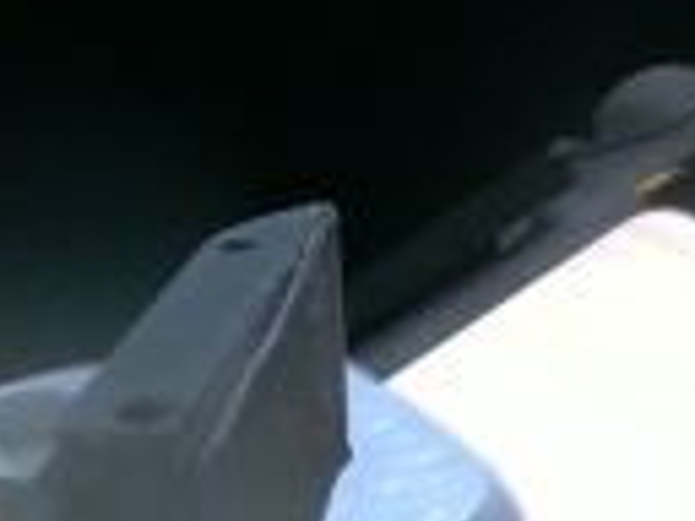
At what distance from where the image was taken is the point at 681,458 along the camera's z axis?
50.5cm

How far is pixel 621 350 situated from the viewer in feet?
1.90

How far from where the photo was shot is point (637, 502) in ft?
1.62

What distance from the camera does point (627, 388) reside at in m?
0.55

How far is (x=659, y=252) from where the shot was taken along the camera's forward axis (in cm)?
63.3

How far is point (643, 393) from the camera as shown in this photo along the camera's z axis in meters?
0.55

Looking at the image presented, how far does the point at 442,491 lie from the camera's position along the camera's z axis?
16.9cm

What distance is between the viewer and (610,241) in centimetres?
65.4
